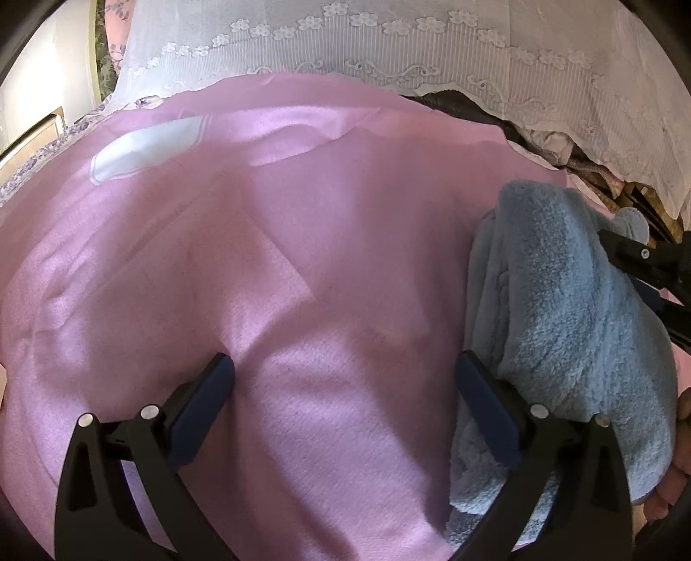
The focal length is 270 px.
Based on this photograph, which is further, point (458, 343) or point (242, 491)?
point (458, 343)

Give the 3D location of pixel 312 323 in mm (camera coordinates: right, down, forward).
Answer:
(-14, 16, 115)

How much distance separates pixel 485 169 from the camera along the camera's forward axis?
0.235 meters

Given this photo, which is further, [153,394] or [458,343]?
[458,343]

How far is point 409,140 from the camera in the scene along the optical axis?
0.247 m

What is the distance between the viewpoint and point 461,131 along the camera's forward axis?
0.267 metres

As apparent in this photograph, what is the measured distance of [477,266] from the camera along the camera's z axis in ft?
0.424

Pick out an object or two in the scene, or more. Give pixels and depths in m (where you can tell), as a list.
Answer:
- white lace cover (431, 52)
- pink blanket (302, 267): 0.131 m
- fluffy grey-blue garment (574, 328)

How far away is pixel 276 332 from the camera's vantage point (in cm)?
10.9

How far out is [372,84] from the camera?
0.397 metres

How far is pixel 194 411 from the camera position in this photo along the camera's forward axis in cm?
7.0

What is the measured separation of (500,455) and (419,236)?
0.129 meters

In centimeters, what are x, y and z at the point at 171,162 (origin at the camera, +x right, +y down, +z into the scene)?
(-15.3, -10.9, 18.2)

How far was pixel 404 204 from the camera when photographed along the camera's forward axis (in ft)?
0.576

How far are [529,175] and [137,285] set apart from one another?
37.5cm

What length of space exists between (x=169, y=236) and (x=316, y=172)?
0.365 ft

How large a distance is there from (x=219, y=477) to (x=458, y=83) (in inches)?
22.07

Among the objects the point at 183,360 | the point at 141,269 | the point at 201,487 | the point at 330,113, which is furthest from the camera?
the point at 330,113
